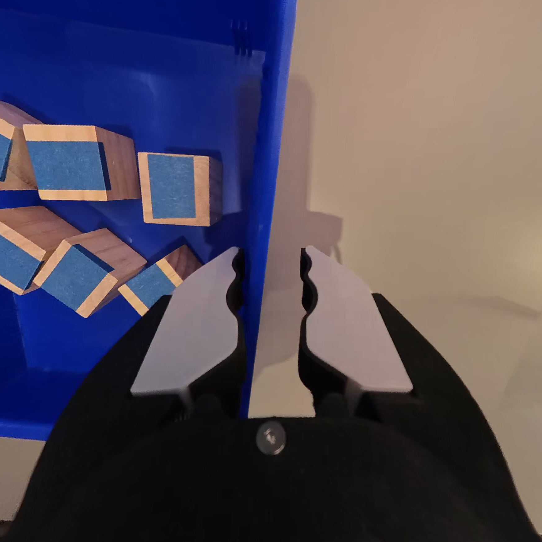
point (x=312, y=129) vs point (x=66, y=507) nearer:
point (x=66, y=507)
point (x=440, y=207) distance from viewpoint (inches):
7.1
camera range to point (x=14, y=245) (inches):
6.0
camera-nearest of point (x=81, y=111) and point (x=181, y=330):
point (x=181, y=330)
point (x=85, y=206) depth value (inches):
7.2
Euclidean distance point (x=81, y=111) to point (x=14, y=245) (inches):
3.7
